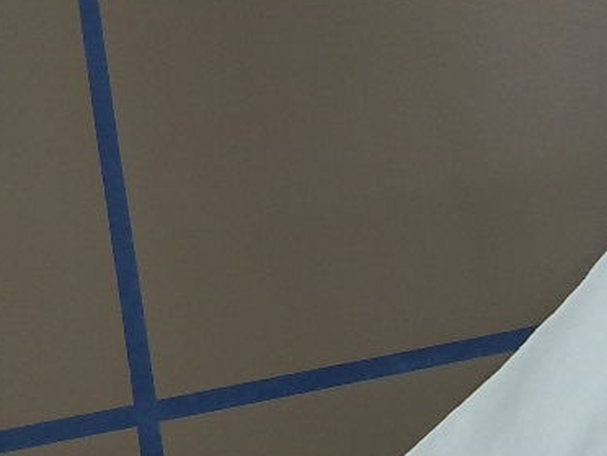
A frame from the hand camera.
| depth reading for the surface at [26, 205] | 37.3 centimetres |
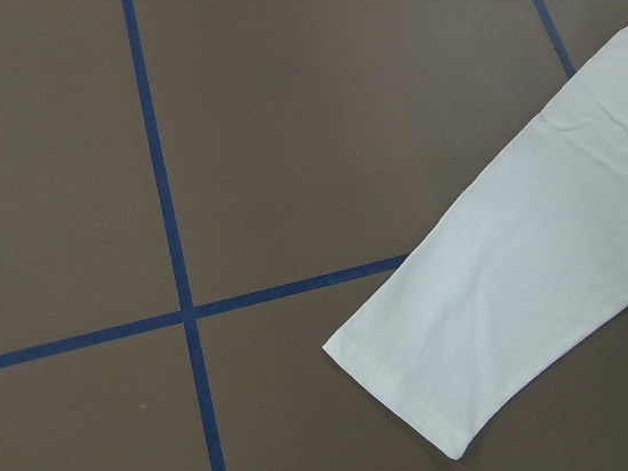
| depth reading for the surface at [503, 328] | 43.1 centimetres |
